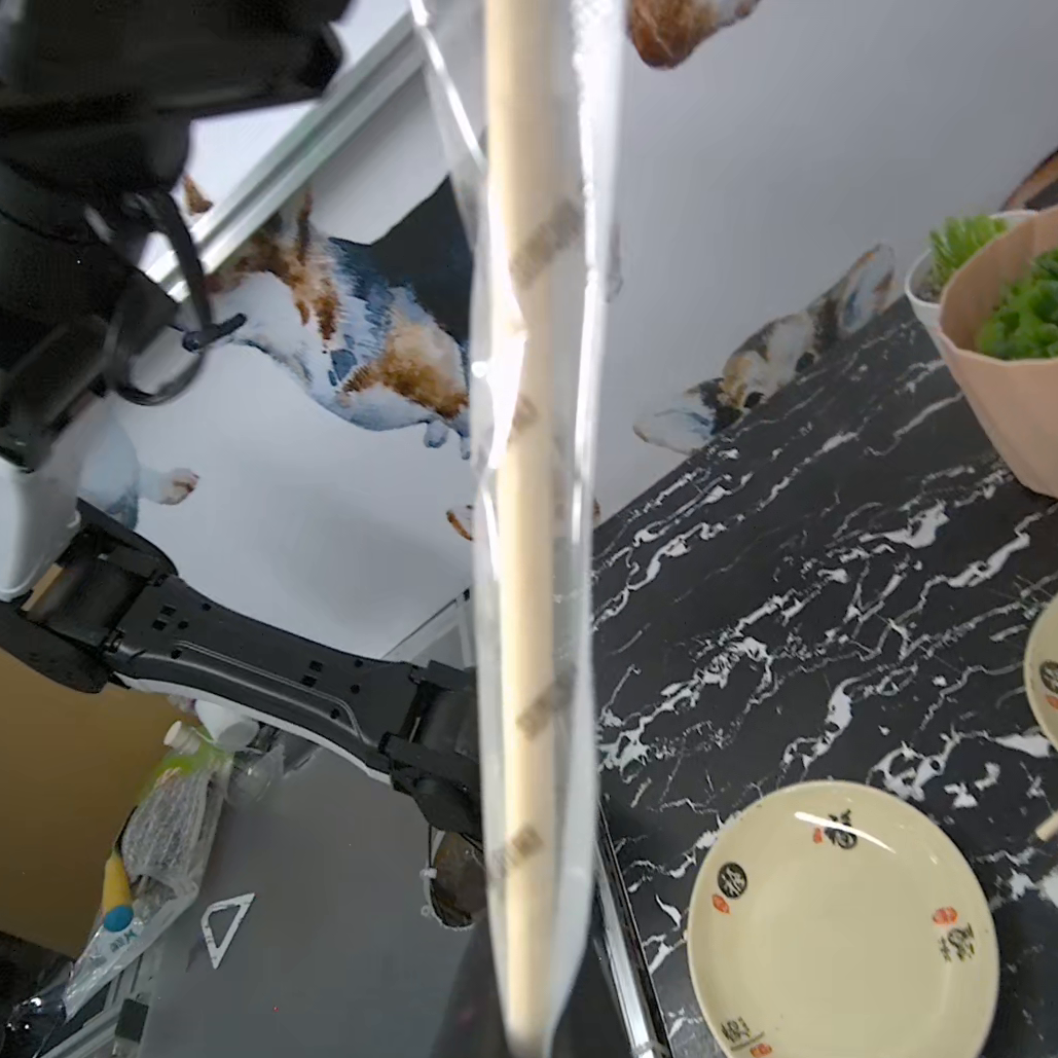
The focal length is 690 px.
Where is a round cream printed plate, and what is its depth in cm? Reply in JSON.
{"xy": [839, 927], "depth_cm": 35.8}
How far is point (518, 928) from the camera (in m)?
0.07
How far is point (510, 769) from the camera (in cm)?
6.8
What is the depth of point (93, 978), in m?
0.71
